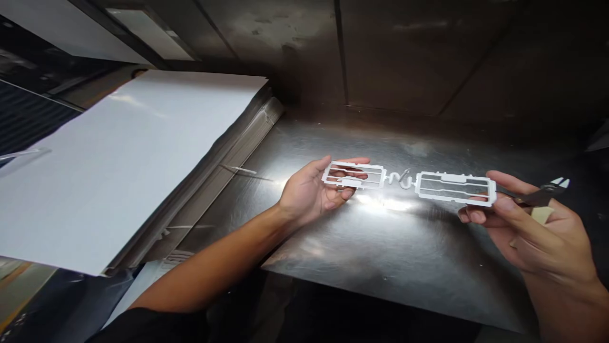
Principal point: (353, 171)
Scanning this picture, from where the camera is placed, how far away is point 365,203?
30.6 cm

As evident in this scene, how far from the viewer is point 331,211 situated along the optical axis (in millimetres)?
301

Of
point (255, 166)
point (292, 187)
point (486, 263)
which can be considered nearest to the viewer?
point (292, 187)

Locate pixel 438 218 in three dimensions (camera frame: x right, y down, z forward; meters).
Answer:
(0.164, 0.121, 0.292)

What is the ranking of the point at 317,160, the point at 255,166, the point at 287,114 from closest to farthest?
1. the point at 317,160
2. the point at 255,166
3. the point at 287,114

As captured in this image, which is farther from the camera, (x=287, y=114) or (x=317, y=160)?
(x=287, y=114)

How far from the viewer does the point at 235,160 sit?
0.333 m

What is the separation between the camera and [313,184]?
0.689 ft

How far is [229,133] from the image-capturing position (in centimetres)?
29.5

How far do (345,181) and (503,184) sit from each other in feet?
0.640

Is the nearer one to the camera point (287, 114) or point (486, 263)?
point (486, 263)

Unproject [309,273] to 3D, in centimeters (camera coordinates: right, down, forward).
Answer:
(-7.4, 22.5, 25.0)

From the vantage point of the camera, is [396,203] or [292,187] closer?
[292,187]

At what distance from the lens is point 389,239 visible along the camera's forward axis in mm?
273

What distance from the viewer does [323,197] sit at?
0.237 metres

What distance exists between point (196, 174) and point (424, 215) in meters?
0.424

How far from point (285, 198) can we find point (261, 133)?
0.294 m

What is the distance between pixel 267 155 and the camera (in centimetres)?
37.1

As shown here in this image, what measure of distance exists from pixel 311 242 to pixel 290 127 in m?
0.377

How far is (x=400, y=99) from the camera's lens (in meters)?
0.433

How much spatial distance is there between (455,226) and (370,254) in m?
0.174

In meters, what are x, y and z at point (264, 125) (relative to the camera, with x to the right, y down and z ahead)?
(-0.223, -0.151, 0.380)

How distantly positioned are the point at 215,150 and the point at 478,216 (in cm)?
43.9
